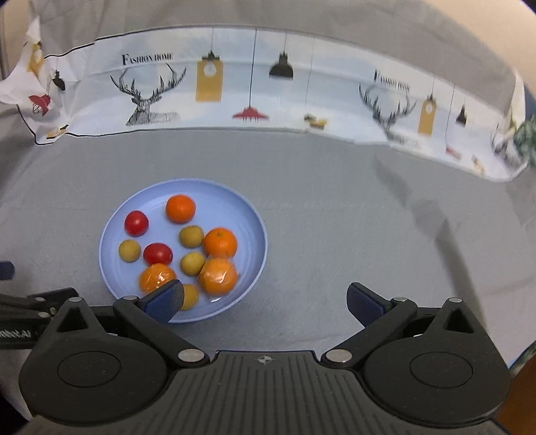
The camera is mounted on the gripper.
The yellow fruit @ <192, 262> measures 0.023 m across.
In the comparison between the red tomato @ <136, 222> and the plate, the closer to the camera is the red tomato.
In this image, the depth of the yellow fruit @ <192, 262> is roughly 0.253 m.
